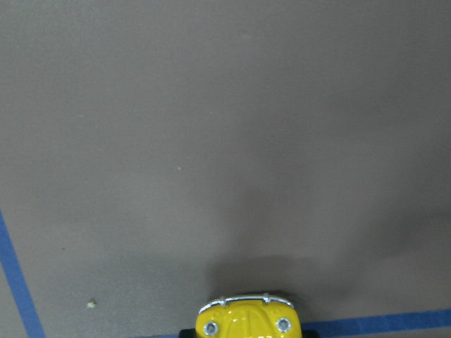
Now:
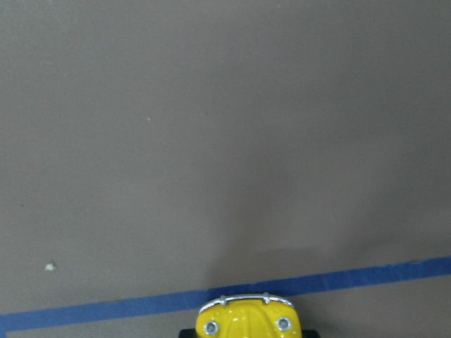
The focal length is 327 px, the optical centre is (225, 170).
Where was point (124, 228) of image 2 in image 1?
[158, 269]
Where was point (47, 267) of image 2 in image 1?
[89, 306]
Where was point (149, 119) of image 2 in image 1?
[179, 166]
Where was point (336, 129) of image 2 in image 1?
[374, 173]
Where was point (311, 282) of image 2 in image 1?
[345, 323]
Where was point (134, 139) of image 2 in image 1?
[165, 186]
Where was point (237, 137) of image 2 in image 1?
[269, 183]
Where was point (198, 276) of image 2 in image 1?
hidden
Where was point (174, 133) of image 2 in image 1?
[204, 179]
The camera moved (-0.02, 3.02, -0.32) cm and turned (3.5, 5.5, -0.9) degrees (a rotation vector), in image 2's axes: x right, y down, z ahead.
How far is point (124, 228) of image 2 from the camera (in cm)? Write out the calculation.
Match in image 1: (158, 269)
Lens distortion: small
Without the rotation = (158, 269) rotated by (-3.5, -5.5, 0.9) degrees = (121, 293)
Disparity in y = 293 - 228 = 65 px
Pixels from centre = 293 - 170 = 123 px
Depth = (focal length · move down - pixels from centre · move ahead) / disparity = (327 · 3.02 - 123 · (-0.32)) / 65 = (987.54 - (-39.36)) / 65 = 1026.9 / 65 = 15.8 cm
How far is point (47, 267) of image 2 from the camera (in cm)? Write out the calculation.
Match in image 1: (89, 306)
Lens distortion: small
Without the rotation = (89, 306) rotated by (-3.5, -5.5, 0.9) degrees = (43, 335)
Disparity in y = 335 - 267 = 68 px
Pixels from centre = 335 - 170 = 165 px
Depth = (focal length · move down - pixels from centre · move ahead) / disparity = (327 · 3.02 - 165 · (-0.32)) / 68 = (987.54 - (-52.8)) / 68 = 1040.34 / 68 = 15.3 cm
